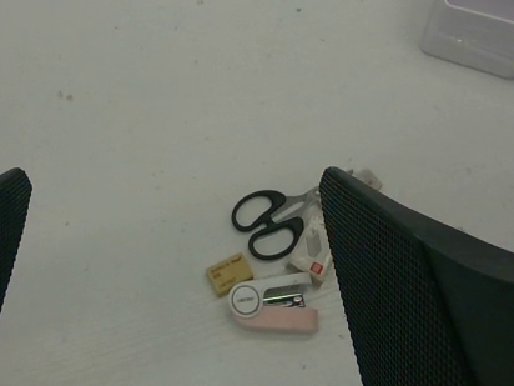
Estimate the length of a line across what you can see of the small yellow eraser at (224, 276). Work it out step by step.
True size ≈ 3.3 cm
Opposite edges: (210, 284), (248, 265)
Apparent size = √((248 − 210)² + (284 − 265)²) = 42 px
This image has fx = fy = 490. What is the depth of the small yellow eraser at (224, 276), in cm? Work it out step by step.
Distance = focal length × true size ÷ apparent size = 490 × 3.3 ÷ 42 = 38.5 cm
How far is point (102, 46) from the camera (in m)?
0.52
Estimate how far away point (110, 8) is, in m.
0.55
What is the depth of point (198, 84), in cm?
48.9
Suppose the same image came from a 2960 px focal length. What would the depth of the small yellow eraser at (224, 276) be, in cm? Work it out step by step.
Distance = focal length × true size ÷ apparent size = 2960 × 3.3 ÷ 42 = 232.6 cm
